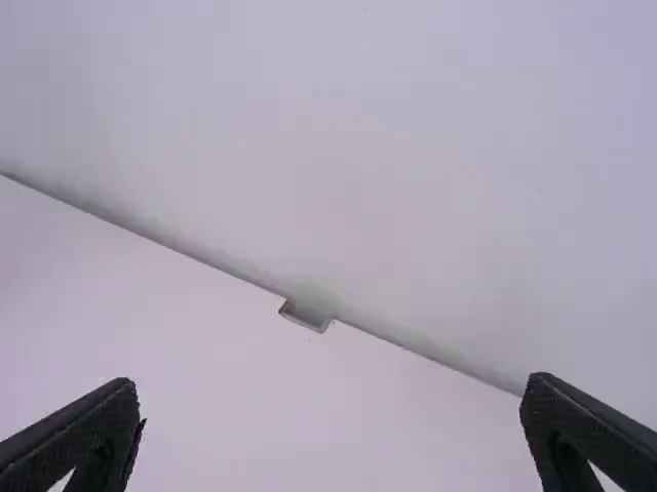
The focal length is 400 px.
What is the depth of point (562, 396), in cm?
7.8
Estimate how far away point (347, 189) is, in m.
0.44
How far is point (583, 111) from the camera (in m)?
0.32
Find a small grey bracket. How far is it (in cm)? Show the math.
Position in the image: (306, 317)
Edge pixels: (283, 306), (328, 325)
Size in the image = √((328 − 283)² + (325 − 306)²) = 49 px
Real size ≈ 6.4 cm
Depth = focal length × real size ÷ size in the image = 400 × 6.4 ÷ 49 = 52.2 cm
